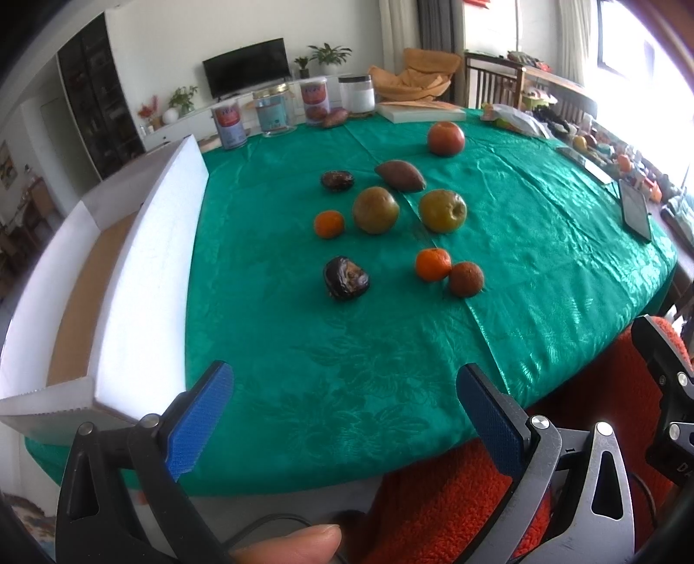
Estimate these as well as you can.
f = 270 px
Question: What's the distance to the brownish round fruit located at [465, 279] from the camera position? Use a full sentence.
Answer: Relative to the camera, the brownish round fruit located at [465, 279] sits at a depth of 207 millimeters.

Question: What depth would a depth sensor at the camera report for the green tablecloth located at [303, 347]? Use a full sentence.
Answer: In camera coordinates, the green tablecloth located at [303, 347] has a depth of 211 millimeters.

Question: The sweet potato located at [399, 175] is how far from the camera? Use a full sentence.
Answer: Looking through the camera, the sweet potato located at [399, 175] is about 313 millimeters away.

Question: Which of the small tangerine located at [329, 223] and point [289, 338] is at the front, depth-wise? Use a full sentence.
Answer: Of the small tangerine located at [329, 223] and point [289, 338], the camera is closer to point [289, 338].

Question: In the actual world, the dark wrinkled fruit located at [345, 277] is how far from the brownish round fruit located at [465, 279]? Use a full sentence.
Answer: Measured point to point, the dark wrinkled fruit located at [345, 277] and the brownish round fruit located at [465, 279] are 100 millimeters apart.

